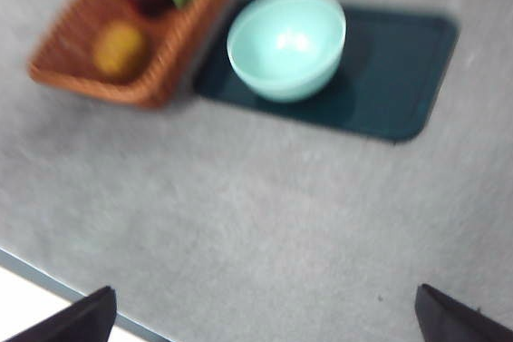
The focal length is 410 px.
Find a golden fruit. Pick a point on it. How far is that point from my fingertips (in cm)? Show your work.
Where the fingertips would meet: at (268, 298), depth ≈ 12.3 cm
Golden fruit: at (118, 47), depth ≈ 46.4 cm
Forward = object depth − fingertip depth = 46.4 − 12.3 = 34.1 cm
Right of the fingertips ≈ -16.7 cm
Down from the fingertips ≈ -20.2 cm
Distance = √(forward² + right² + down²) = √(34.1² + (-16.7)² + (-20.2)²) = 43.0 cm
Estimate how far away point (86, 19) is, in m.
0.526
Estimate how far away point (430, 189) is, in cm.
36.8
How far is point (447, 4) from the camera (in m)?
0.442
